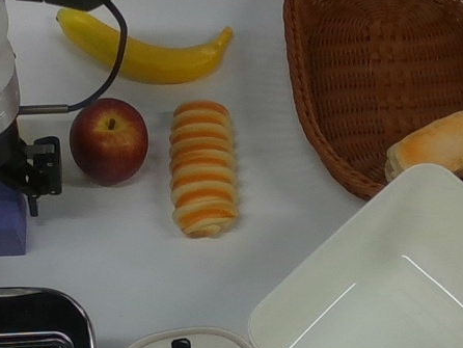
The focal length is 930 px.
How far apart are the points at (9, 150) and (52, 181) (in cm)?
7.2
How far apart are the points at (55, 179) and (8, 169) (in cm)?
4.3
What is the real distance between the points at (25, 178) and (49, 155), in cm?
4.5
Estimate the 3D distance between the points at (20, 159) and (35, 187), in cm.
5.0
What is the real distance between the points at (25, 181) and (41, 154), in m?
0.041
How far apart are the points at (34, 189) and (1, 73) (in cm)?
18.3
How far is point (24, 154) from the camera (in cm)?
81.5
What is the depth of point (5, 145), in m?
0.768
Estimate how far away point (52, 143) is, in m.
0.820
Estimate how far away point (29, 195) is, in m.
0.865
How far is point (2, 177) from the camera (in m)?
0.819
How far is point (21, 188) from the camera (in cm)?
84.3
